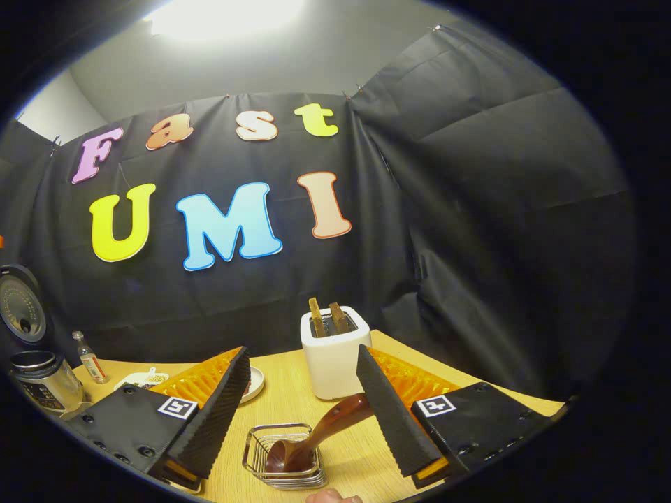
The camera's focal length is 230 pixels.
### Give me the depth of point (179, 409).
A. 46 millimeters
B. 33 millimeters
A

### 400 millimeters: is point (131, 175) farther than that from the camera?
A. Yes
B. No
A

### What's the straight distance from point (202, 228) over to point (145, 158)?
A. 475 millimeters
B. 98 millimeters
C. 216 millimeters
A

